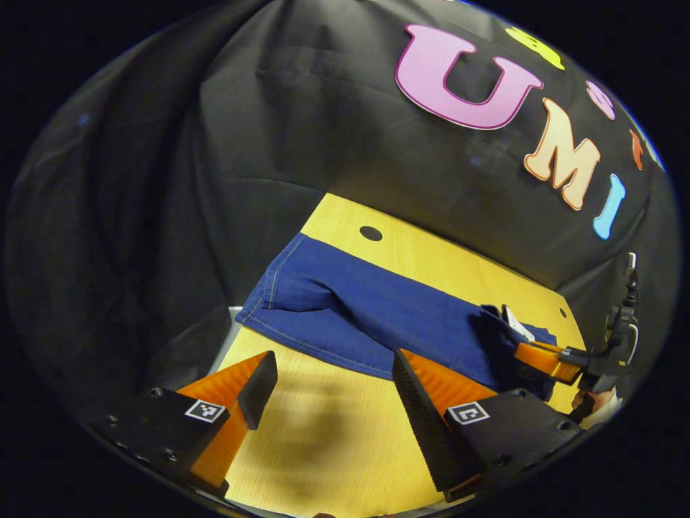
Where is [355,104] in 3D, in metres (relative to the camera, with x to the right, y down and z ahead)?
(0.026, -0.383, 0.397)

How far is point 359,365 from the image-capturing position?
0.268m

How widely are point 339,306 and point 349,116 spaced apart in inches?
17.71

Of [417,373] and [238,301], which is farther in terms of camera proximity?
[238,301]

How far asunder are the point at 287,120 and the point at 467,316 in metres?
0.626

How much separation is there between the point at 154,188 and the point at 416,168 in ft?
1.961

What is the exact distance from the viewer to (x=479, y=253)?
0.656 m

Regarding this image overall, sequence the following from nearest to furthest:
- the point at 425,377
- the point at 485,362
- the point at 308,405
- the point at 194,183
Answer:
the point at 425,377 → the point at 308,405 → the point at 485,362 → the point at 194,183

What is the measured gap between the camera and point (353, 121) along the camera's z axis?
0.431 metres

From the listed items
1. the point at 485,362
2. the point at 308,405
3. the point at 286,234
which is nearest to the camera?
the point at 308,405

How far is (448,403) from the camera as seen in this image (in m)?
0.074

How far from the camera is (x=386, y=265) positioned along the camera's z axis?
456 millimetres

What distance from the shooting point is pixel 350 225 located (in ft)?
1.741

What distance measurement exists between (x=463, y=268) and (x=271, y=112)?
65.8cm

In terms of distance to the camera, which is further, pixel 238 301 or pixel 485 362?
pixel 238 301

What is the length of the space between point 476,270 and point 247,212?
67.8 cm

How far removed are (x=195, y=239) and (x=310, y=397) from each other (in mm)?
559

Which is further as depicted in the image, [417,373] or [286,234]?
[286,234]

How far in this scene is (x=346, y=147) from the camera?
48.9 centimetres

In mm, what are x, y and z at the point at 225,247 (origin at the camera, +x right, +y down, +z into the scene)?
(-378, -44, 657)

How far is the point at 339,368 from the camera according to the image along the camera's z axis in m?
0.262

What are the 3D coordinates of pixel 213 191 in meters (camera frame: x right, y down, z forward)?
(-0.351, -0.207, 0.519)

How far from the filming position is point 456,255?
596 millimetres
